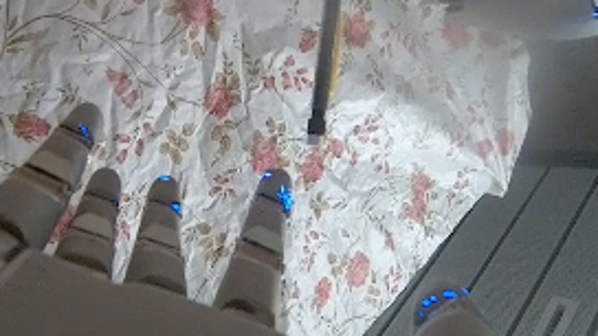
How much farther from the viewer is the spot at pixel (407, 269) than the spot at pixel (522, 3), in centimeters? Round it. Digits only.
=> 81
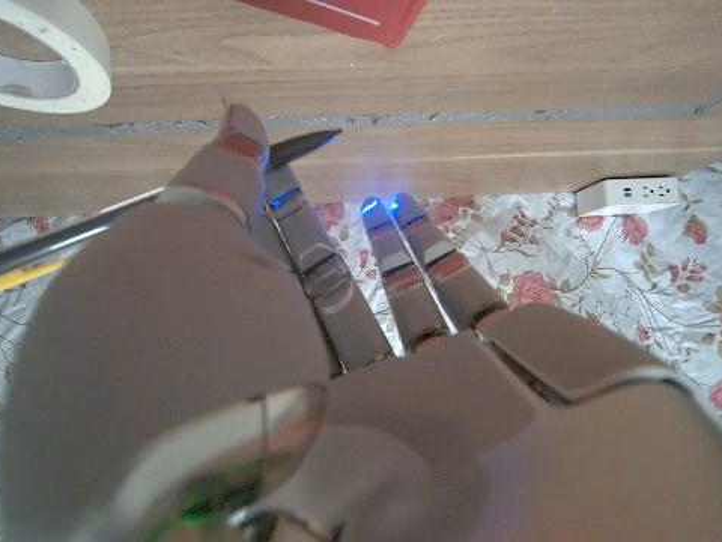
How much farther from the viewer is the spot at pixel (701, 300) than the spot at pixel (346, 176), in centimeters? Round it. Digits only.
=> 10
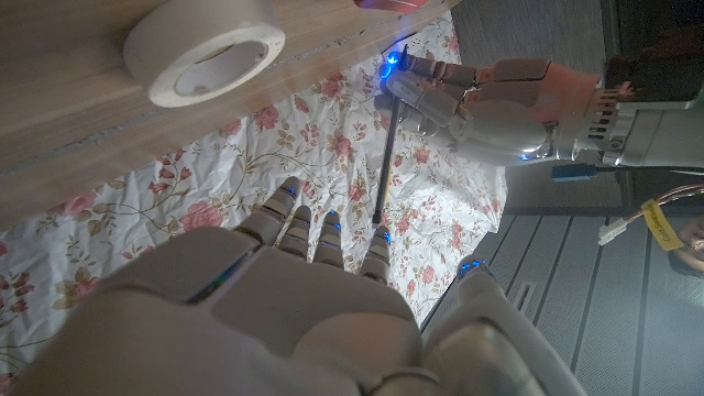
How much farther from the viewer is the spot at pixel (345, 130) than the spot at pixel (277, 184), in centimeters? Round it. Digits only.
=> 10
